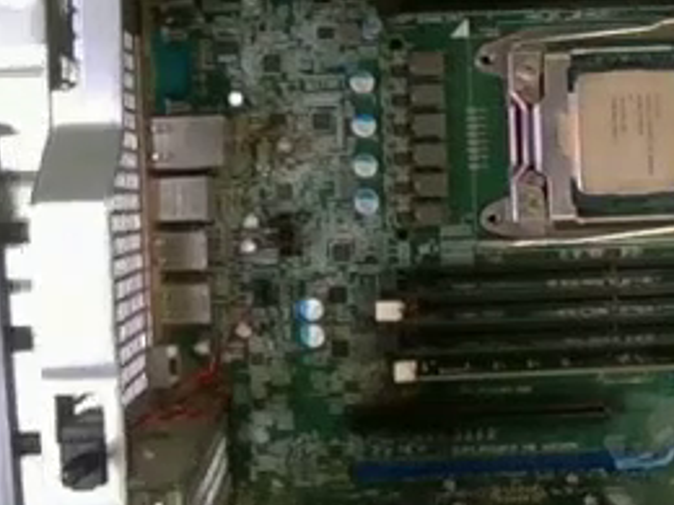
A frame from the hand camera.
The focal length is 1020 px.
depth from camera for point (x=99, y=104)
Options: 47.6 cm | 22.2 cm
22.2 cm
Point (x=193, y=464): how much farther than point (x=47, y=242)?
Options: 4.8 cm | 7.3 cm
7.3 cm
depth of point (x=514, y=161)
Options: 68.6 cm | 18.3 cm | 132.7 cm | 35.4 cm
35.4 cm
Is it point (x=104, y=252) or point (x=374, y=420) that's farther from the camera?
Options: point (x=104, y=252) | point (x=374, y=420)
point (x=374, y=420)
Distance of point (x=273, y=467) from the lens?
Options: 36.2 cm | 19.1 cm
36.2 cm
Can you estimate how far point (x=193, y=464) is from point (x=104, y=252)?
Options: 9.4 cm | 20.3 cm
9.4 cm
